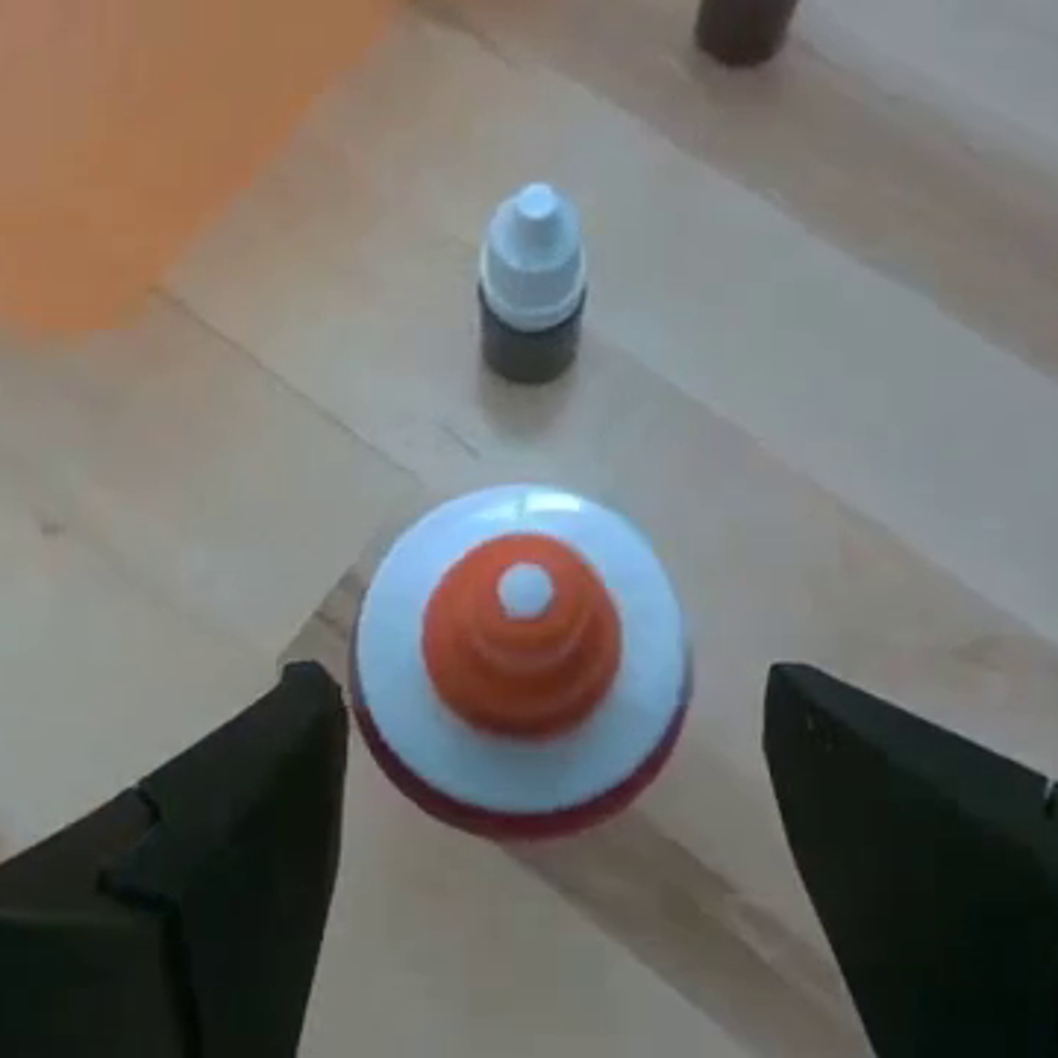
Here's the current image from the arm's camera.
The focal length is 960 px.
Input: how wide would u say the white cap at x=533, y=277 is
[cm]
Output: 1.6
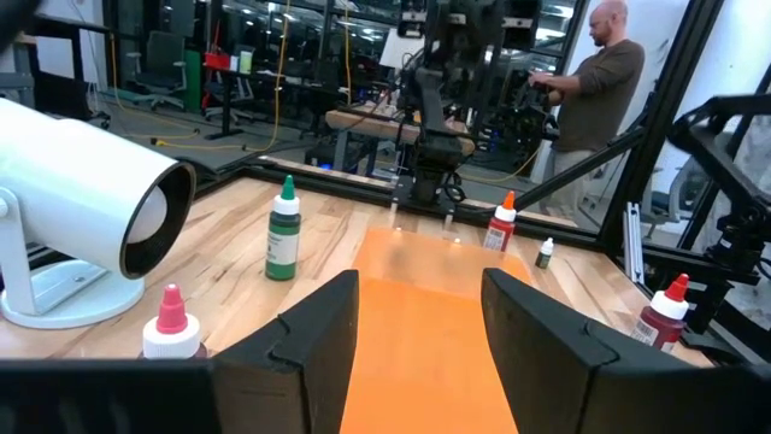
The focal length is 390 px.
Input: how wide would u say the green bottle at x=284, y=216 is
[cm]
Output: 3.4
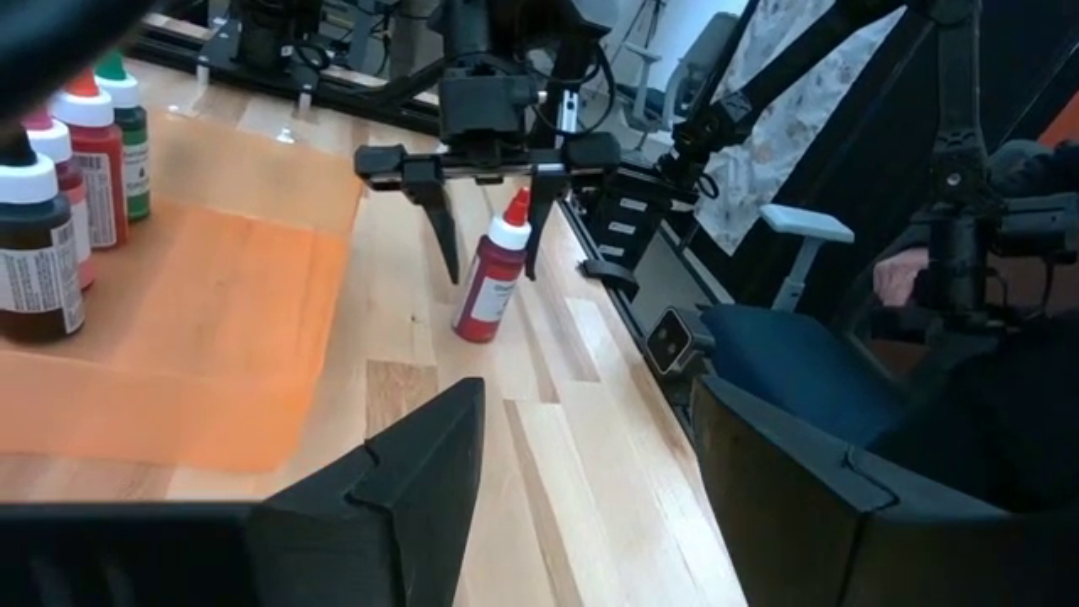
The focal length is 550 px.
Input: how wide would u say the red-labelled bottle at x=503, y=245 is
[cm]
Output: 3.3
